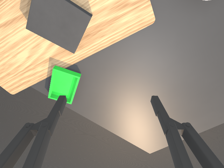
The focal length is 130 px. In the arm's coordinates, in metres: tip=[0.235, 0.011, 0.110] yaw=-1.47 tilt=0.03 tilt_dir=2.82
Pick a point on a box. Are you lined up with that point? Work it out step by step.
Box: at (58, 22)
Where the gripper would land: (110, 43)
Offset right in the picture ≈ -0.105 m
Offset up in the picture ≈ 0.049 m
Picture right, in the arm's axes = (cos(yaw), sin(yaw)) = (cos(-1.47), sin(-1.47)) = (0.101, -0.995)
Picture up, in the arm's axes = (-sin(yaw), cos(yaw)) = (0.995, 0.101)
Move = offset right · picture right + offset up · picture up = -0.105 · (0.101, -0.995) + 0.049 · (0.995, 0.101) = (0.038, 0.109) m
Goal = tip + move = (0.235, 0.011) + (0.038, 0.109) = (0.273, 0.120) m
Distance to move = √(0.038² + 0.109²) = 0.115 m
Lined up (within 0.02 m)? 0.115 ≥ 0.02, so no
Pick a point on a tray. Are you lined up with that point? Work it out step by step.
Tray: at (63, 83)
Where the gripper would land: (110, 43)
Offset right in the picture ≈ -0.136 m
Offset up in the picture ≈ -0.123 m
Picture right, in the arm's axes = (cos(yaw), sin(yaw)) = (cos(-1.47), sin(-1.47)) = (0.101, -0.995)
Picture up, in the arm's axes = (-sin(yaw), cos(yaw)) = (0.995, 0.101)
Move = offset right · picture right + offset up · picture up = -0.136 · (0.101, -0.995) + (-0.123) · (0.995, 0.101) = (-0.136, 0.123) m
Goal = tip + move = (0.235, 0.011) + (-0.136, 0.123) = (0.099, 0.134) m
Distance to move = √((-0.136)² + 0.123²) = 0.183 m
Lined up (within 0.02 m)? 0.183 ≥ 0.02, so no
